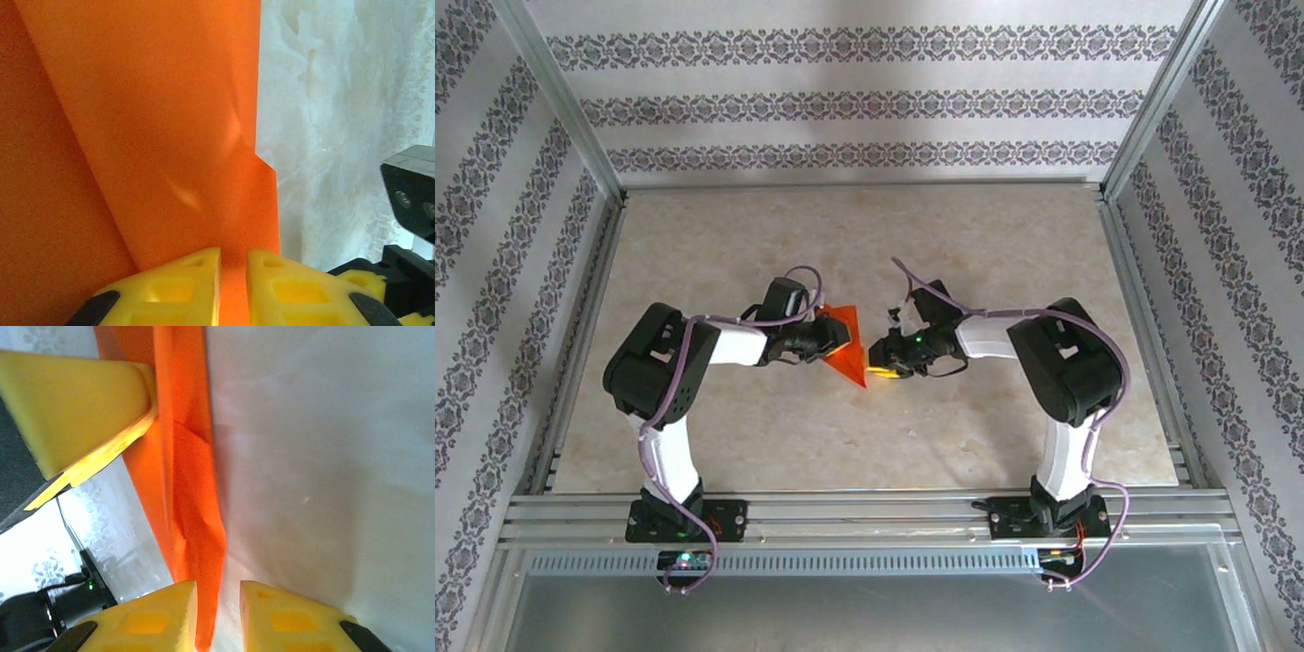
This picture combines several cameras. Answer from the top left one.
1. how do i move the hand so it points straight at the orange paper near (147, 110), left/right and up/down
Left: 2.0 cm; up: 5.2 cm
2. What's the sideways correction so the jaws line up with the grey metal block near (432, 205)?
Right: 9.2 cm
